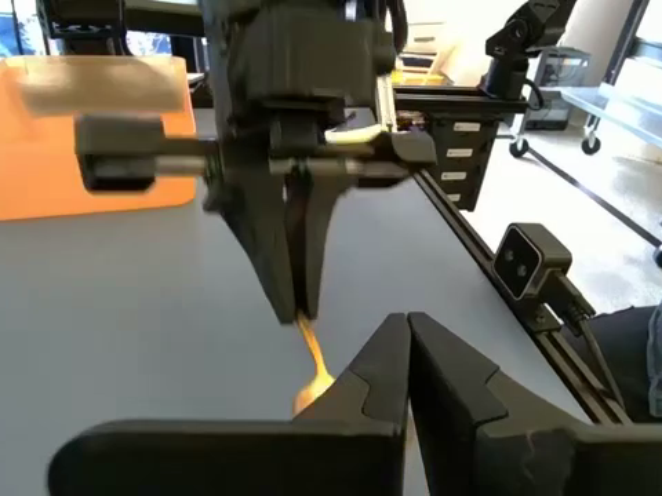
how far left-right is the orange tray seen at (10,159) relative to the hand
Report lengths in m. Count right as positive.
-0.274
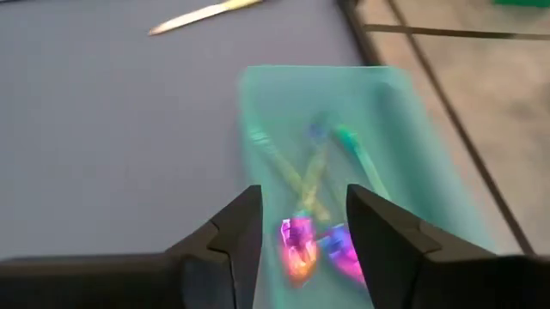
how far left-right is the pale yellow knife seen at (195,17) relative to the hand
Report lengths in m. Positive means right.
-0.112
